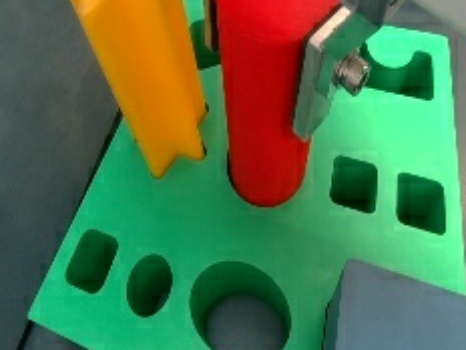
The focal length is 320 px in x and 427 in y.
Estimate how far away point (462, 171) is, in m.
0.247
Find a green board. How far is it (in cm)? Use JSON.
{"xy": [382, 186], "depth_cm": 19.3}
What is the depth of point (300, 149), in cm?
15.8
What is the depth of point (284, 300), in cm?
17.6
